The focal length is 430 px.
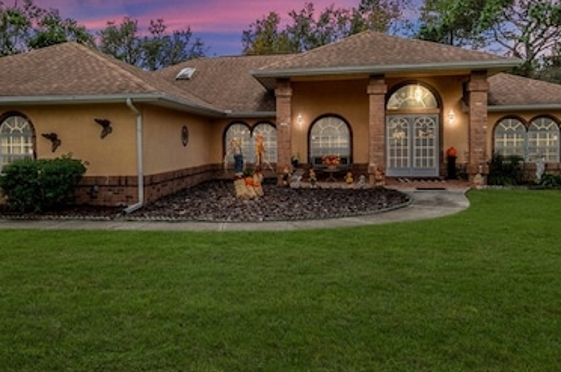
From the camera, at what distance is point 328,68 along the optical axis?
45.6ft

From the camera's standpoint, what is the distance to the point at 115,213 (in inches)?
402

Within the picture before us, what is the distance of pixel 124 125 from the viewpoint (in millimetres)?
10916

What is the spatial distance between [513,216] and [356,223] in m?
3.53

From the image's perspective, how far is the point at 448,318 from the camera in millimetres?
4342

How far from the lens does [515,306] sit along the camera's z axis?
185 inches

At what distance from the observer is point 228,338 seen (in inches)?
149

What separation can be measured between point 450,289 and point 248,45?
37442 mm

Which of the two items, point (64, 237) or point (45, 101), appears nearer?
point (64, 237)

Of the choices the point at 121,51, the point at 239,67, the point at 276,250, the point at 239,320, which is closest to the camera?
the point at 239,320

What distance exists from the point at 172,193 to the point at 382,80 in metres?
7.87

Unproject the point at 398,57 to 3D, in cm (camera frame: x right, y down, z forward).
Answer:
(386, -428, 1433)

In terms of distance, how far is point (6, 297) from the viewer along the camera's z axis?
15.1ft

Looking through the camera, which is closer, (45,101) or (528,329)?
(528,329)

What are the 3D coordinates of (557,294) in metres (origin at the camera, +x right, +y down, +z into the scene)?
(2.93, 1.13, 5.08)

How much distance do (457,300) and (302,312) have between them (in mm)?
1671

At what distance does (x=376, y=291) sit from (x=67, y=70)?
11195 millimetres

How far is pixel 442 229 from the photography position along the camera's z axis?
8.33 m

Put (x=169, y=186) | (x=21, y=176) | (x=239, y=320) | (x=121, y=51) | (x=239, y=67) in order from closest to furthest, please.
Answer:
(x=239, y=320) → (x=21, y=176) → (x=169, y=186) → (x=239, y=67) → (x=121, y=51)

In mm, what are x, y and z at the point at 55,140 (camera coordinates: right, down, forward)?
(-6074, -1222, 10962)

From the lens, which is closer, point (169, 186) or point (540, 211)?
point (540, 211)

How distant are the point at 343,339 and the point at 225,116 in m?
14.2

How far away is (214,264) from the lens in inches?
234
